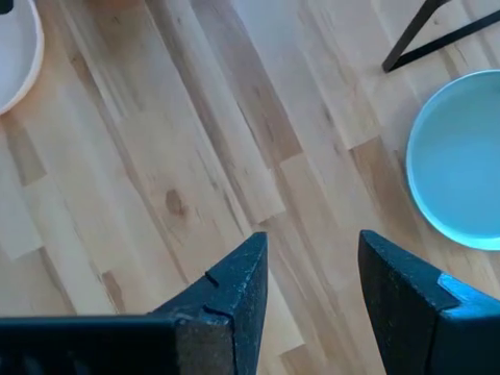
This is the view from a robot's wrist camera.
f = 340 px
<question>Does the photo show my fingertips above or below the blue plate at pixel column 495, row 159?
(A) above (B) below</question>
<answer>B</answer>
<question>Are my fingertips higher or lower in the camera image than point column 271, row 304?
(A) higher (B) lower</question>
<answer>A</answer>
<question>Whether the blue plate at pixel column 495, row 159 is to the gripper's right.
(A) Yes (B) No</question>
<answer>A</answer>
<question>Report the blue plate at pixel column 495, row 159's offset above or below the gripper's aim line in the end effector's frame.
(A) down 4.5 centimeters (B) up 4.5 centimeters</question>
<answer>A</answer>
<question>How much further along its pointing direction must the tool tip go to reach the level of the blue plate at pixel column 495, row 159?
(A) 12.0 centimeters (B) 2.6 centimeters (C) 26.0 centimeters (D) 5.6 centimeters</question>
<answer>C</answer>
